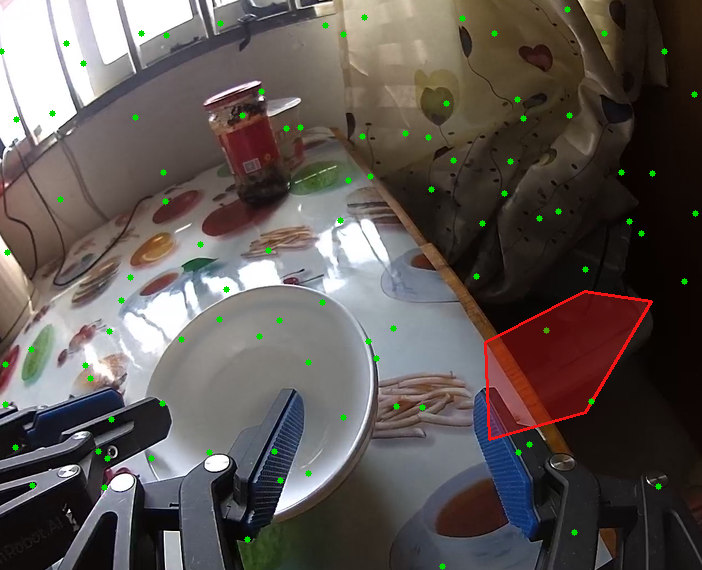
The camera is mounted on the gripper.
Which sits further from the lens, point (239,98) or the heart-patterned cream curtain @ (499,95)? the heart-patterned cream curtain @ (499,95)
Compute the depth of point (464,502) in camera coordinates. around 0.128m
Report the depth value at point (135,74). around 0.423m
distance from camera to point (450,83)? around 0.347m
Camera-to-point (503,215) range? around 0.406m
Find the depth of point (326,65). around 0.503m
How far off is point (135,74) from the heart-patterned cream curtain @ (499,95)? around 0.582m
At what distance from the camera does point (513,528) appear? around 0.112m
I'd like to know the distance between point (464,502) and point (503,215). around 0.368m
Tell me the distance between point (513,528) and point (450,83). around 0.427m
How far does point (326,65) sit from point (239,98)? around 0.287m
